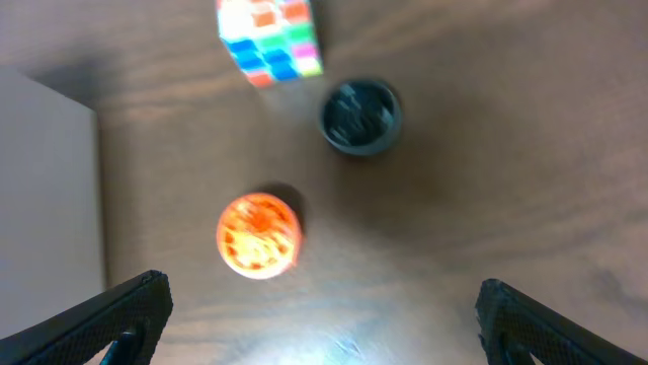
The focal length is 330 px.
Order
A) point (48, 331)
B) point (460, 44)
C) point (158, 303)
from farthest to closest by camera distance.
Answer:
point (460, 44)
point (158, 303)
point (48, 331)

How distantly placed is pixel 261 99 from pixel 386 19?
11.3 centimetres

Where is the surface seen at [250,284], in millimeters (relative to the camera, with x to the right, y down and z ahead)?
(-48, 70, 222)

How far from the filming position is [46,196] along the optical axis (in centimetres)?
21.0

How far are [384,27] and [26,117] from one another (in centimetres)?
25.5

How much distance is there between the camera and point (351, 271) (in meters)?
0.213

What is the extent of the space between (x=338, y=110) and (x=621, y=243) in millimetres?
185

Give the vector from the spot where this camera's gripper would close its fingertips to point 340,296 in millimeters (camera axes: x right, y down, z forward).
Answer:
(13, 39, 116)

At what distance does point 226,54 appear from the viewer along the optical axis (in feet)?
0.881

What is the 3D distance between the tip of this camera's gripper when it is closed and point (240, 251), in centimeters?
12.0

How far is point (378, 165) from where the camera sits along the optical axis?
0.226 metres

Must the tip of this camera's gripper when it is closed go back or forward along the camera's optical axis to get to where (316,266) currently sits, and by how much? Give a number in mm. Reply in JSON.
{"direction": "forward", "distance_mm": 123}

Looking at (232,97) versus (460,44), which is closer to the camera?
(460,44)

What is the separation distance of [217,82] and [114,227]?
13.7 centimetres

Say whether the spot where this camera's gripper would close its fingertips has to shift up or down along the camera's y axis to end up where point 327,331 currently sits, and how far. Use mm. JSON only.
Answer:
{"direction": "down", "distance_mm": 60}

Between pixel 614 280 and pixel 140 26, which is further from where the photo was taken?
pixel 140 26

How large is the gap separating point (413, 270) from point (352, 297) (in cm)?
4.2

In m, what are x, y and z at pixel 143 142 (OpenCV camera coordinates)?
(-0.143, -0.031, 0.263)

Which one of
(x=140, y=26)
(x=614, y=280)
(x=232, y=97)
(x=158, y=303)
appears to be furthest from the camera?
(x=140, y=26)

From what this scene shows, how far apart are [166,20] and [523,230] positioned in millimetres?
324

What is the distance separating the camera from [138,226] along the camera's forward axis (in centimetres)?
24.6

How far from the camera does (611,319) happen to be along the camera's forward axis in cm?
18.3

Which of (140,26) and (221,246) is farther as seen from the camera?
(140,26)

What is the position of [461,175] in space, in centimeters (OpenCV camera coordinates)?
(9.2, -0.3, 21.5)

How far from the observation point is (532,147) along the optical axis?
21.1 centimetres

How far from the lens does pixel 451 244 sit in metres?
0.206

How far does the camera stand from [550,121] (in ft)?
0.698
